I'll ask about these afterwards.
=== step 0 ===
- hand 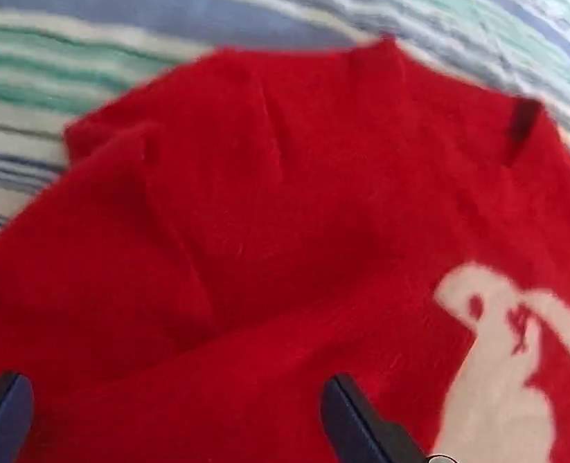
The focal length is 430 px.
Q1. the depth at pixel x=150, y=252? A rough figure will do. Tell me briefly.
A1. Pixel x=150, y=252 sits 13 cm from the camera.

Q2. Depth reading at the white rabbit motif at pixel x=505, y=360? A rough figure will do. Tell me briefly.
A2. From the lens, the white rabbit motif at pixel x=505, y=360 is about 17 cm away.

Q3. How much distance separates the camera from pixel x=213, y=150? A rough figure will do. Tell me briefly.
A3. Pixel x=213, y=150 appears at a camera distance of 15 cm.

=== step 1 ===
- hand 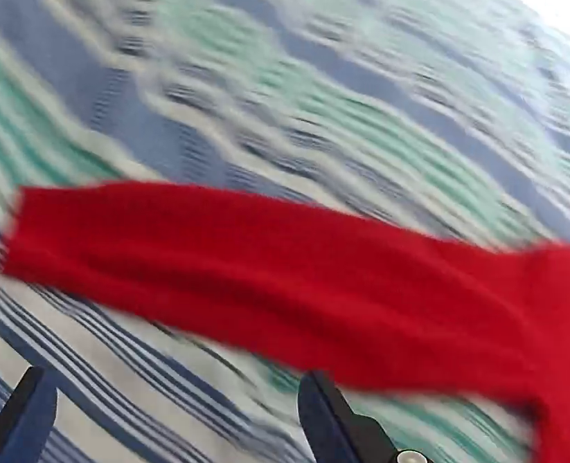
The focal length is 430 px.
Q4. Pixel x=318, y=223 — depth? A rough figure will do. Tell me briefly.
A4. From the lens, pixel x=318, y=223 is about 26 cm away.

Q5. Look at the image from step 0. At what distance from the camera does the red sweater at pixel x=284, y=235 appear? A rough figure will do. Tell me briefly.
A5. Along the camera's viewing axis, the red sweater at pixel x=284, y=235 is 15 cm out.

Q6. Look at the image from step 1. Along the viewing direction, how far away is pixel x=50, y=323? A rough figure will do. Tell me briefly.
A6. The z-distance from the camera to pixel x=50, y=323 is 19 cm.

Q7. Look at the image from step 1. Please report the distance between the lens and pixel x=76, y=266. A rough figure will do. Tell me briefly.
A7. The depth of pixel x=76, y=266 is 21 cm.

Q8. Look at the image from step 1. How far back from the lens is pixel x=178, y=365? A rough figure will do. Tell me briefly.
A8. Seen from the camera, pixel x=178, y=365 lies at a depth of 20 cm.

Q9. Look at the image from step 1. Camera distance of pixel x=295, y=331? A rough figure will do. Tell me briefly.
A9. Relative to the camera, pixel x=295, y=331 sits at a depth of 22 cm.

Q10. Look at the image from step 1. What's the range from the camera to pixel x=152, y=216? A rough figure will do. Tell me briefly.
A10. From the lens, pixel x=152, y=216 is about 23 cm away.

